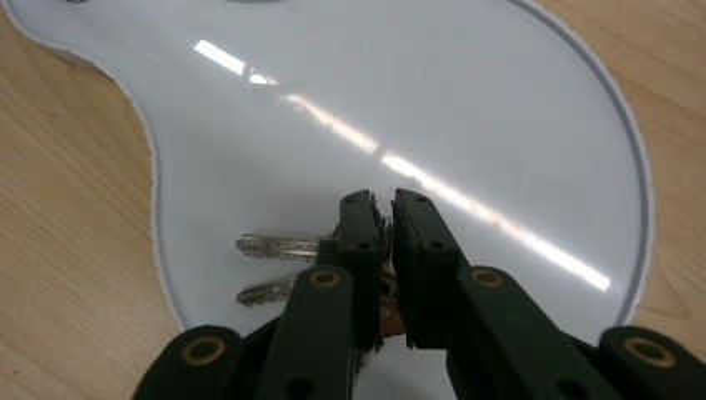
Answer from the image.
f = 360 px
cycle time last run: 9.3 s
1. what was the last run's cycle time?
9.3 s
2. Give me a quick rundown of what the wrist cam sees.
A dark two-finger gripper is over a glossy white tray with a curved outline, on a light wood-grain surface. Some metal keys are at the fingers, with something brownish-orange partly hidden among them. A bright streak of light reflects diagonally across the tray.
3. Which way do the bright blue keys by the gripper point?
They're silver, not blue; they point left.
4. Compute the depth of the spot at (305, 22) in camera coordinates. Measure in cm.
13.0
5. Give me the range from the camera to the white tray located at (465, 100). Measure in cm.
12.6
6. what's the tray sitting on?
a light wood-grain surface
